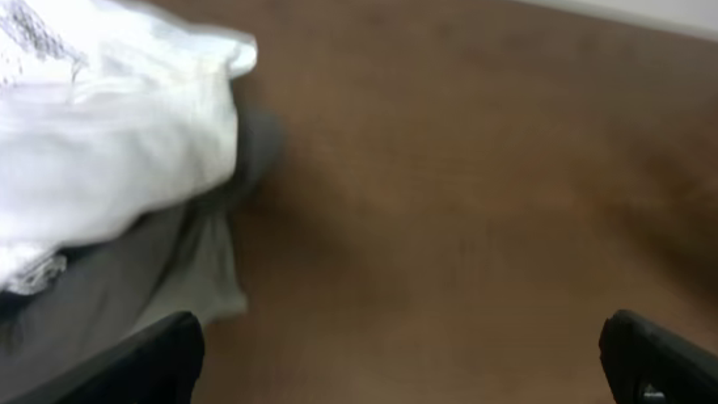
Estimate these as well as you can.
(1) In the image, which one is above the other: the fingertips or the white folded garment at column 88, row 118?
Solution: In the image, the white folded garment at column 88, row 118 is above the fingertips.
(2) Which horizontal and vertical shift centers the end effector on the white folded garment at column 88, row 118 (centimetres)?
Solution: To face the white folded garment at column 88, row 118 head-on, the hand should translate 15.4 centimeters left and 1.0 centimeters up.
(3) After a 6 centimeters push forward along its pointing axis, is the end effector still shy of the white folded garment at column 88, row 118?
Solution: Yes
